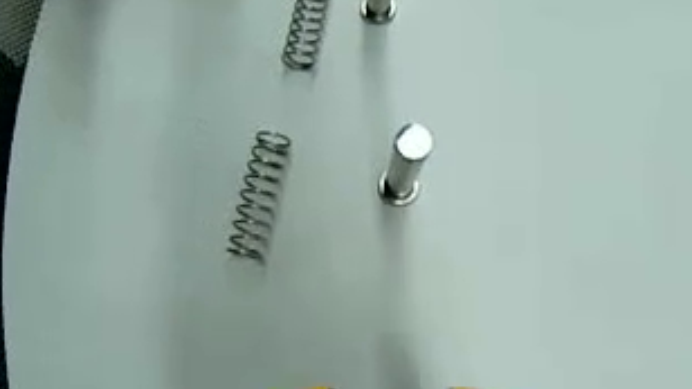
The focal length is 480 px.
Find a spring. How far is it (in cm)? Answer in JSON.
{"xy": [252, 230], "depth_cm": 19.1}
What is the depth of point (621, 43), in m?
0.23
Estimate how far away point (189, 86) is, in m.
0.21
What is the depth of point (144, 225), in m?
0.19
